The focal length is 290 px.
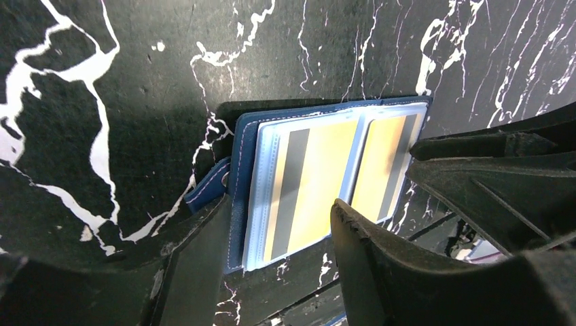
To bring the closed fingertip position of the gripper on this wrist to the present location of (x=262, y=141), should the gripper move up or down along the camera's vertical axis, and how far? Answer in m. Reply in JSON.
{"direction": "up", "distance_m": 0.029}

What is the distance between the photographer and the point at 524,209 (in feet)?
0.538

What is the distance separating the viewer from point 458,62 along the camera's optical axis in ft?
0.700

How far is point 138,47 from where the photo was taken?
0.101 m

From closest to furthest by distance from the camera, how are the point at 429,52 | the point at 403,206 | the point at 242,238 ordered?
the point at 242,238 → the point at 429,52 → the point at 403,206

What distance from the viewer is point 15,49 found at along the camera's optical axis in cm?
8.5

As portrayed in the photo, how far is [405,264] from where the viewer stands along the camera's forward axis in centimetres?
6.5

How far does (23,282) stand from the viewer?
36 mm

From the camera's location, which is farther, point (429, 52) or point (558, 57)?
point (558, 57)

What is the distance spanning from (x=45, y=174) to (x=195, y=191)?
0.189 ft

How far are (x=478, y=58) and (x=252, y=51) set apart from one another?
7.78 inches

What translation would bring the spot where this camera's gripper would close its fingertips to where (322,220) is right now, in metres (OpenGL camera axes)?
(0.029, -0.018, -0.044)

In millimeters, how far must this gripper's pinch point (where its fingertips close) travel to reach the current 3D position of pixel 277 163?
19

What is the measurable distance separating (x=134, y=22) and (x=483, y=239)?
21.57 inches

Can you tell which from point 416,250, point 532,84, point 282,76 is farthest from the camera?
point 532,84

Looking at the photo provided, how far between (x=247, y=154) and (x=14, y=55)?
3.42 inches

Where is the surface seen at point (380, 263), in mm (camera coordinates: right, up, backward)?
(25, -25, -74)

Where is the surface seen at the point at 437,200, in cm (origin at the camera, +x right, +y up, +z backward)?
(16.9, -3.8, -31.8)

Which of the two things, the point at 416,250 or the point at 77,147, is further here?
the point at 77,147

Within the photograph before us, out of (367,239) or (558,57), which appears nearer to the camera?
(367,239)

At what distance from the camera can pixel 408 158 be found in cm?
22.1

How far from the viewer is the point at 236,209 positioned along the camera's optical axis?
0.152 m

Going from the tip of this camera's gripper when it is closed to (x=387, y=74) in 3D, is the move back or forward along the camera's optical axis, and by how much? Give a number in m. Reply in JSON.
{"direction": "forward", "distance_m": 0.028}

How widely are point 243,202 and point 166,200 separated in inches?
1.47

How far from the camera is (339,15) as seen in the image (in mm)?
140

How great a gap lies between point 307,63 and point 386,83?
0.064 m

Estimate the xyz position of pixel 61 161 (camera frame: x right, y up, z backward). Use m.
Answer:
(-0.080, 0.002, -0.104)
